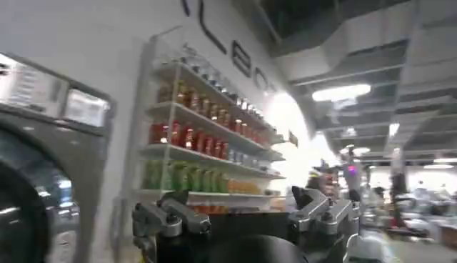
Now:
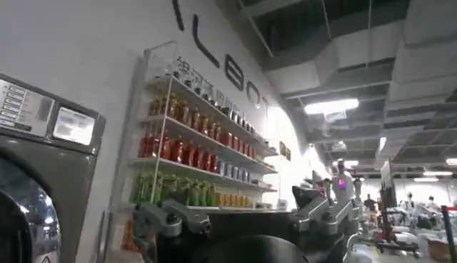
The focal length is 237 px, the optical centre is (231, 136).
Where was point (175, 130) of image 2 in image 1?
[184, 117]
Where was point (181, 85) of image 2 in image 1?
[188, 71]
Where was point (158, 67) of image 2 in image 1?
[166, 53]
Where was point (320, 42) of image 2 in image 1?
[329, 25]
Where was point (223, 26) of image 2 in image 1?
[229, 11]
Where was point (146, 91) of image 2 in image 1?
[154, 77]
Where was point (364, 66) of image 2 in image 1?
[375, 50]
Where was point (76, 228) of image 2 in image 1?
[91, 209]
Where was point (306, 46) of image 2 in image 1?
[315, 30]
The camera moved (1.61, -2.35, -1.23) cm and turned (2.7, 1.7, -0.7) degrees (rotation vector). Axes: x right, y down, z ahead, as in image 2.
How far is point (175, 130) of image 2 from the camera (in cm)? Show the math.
In image 1: (184, 117)
Lens distortion: small
Without the rotation = (184, 117) rotated by (-2.7, -1.7, 0.7) degrees = (177, 128)
Parallax in x = 177 - 175 = 2 px, too small to triangulate
Estimated depth: about 184.2 cm
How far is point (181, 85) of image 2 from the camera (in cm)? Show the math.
In image 1: (188, 71)
Lens distortion: small
Without the rotation = (188, 71) rotated by (-2.7, -1.7, 0.7) degrees = (182, 82)
Parallax in y = 82 - 85 = -3 px, too small to triangulate
Estimated depth: about 186.5 cm
